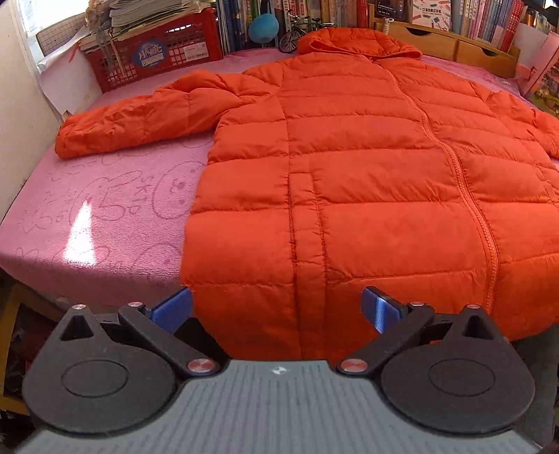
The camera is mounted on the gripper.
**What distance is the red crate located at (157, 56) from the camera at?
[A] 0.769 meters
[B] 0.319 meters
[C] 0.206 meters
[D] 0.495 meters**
[D] 0.495 meters

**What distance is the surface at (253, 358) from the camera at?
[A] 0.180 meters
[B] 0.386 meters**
[A] 0.180 meters

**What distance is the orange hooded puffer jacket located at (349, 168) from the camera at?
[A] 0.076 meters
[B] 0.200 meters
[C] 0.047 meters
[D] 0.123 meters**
[B] 0.200 meters

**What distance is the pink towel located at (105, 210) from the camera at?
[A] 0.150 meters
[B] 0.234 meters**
[B] 0.234 meters

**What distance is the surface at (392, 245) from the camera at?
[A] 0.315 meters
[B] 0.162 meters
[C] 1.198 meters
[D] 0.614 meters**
[B] 0.162 meters

